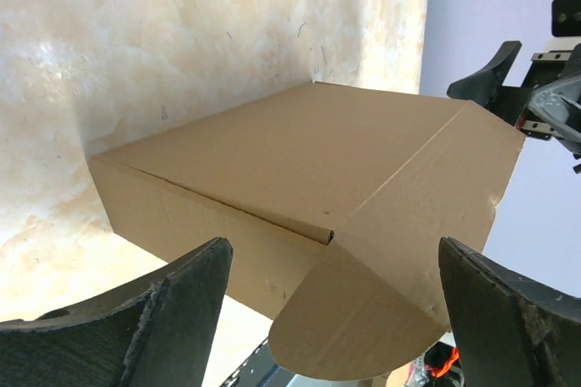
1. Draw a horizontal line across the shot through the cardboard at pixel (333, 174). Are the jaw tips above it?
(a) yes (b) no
(b)
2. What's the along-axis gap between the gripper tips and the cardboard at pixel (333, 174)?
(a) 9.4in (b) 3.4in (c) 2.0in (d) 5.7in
(c)
